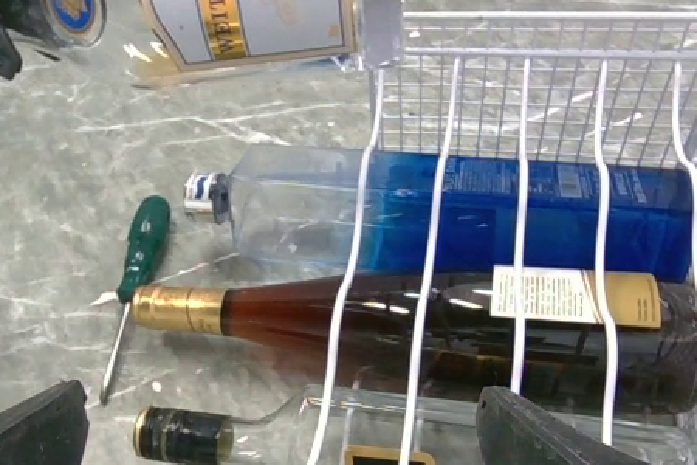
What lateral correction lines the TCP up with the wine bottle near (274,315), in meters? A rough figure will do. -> left 0.01 m
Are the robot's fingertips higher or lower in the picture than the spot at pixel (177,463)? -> higher
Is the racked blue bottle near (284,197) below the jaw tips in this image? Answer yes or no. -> no
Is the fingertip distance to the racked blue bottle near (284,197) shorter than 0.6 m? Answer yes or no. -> yes
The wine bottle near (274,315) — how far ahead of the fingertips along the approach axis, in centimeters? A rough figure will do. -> around 17 cm
